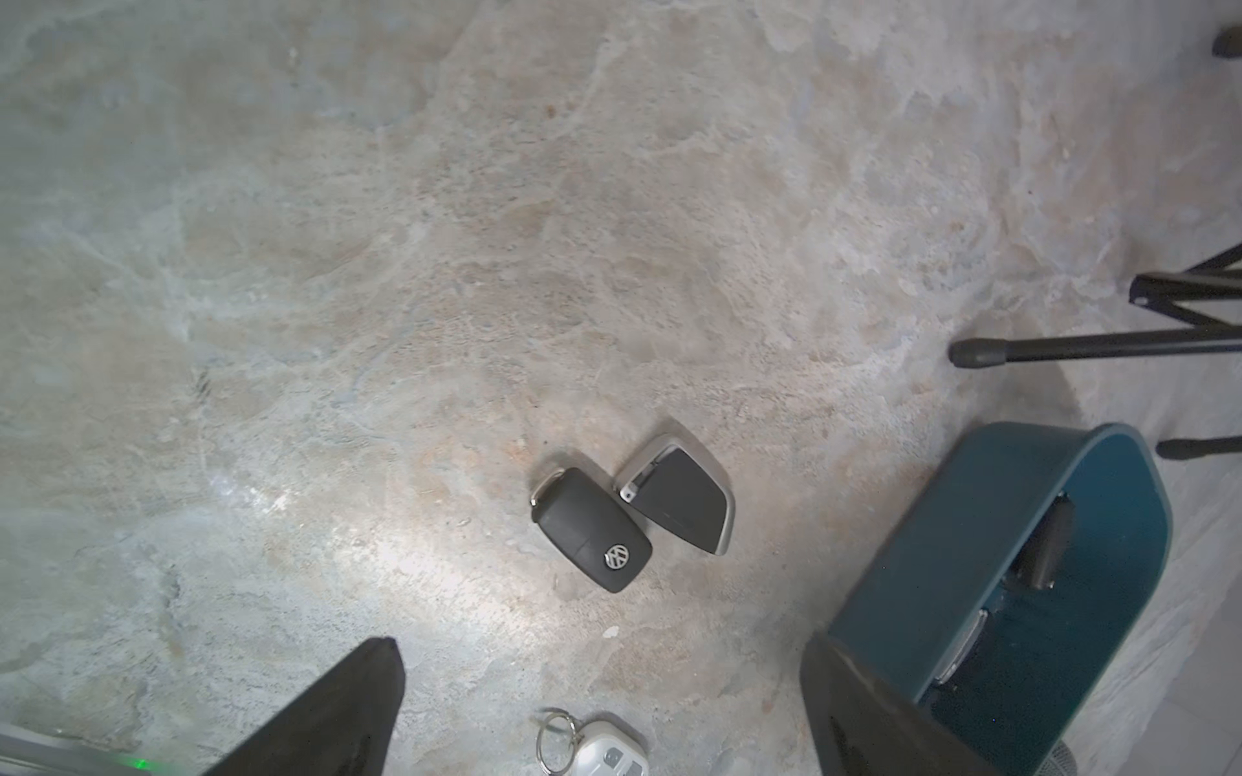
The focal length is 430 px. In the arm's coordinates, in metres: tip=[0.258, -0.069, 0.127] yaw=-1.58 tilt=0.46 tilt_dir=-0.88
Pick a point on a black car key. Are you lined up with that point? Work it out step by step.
Black car key: pixel (579, 515)
Where the gripper would land: (516, 476)
Error right in the image ≈ 0.026 m
Error up in the image ≈ -0.016 m
Image right, in the arm's axes = (cos(yaw), sin(yaw)) = (cos(-1.58), sin(-1.58)) = (-0.009, -1.000)
Image up, in the arm's axes = (-sin(yaw), cos(yaw)) = (1.000, -0.009)
Move = error right · image right + error up · image up = 0.026 · (-0.009, -1.000) + (-0.016) · (1.000, -0.009) = (-0.016, -0.026) m
Goal = tip + move = (0.258, -0.069) + (-0.016, -0.026) = (0.242, -0.095) m
Distance to move = √((-0.016)² + (-0.026)²) = 0.031 m
Lined up (within 0.02 m)? 0.031 ≥ 0.02, so no
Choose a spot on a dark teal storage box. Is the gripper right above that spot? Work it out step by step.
Dark teal storage box: pixel (1006, 704)
Where the gripper would land: (516, 476)
Error right in the image ≈ 0.336 m
Error up in the image ≈ -0.186 m
Image right, in the arm's axes = (cos(yaw), sin(yaw)) = (cos(-1.58), sin(-1.58)) = (-0.009, -1.000)
Image up, in the arm's axes = (-sin(yaw), cos(yaw)) = (1.000, -0.009)
Move = error right · image right + error up · image up = 0.336 · (-0.009, -1.000) + (-0.186) · (1.000, -0.009) = (-0.189, -0.334) m
Goal = tip + move = (0.258, -0.069) + (-0.189, -0.334) = (0.069, -0.403) m
Distance to move = √((-0.189)² + (-0.334)²) = 0.384 m
Lined up (within 0.02 m)? 0.384 ≥ 0.02, so no
